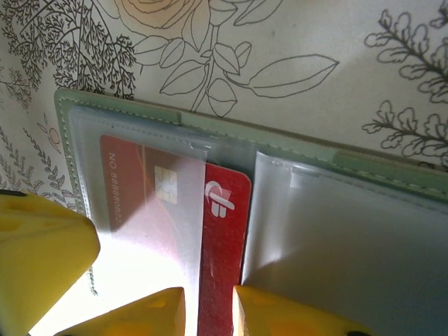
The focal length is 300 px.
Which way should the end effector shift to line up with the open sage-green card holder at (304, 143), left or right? Right
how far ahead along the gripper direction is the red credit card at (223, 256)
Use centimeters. 0.6 centimeters
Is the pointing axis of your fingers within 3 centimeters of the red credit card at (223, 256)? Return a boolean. True
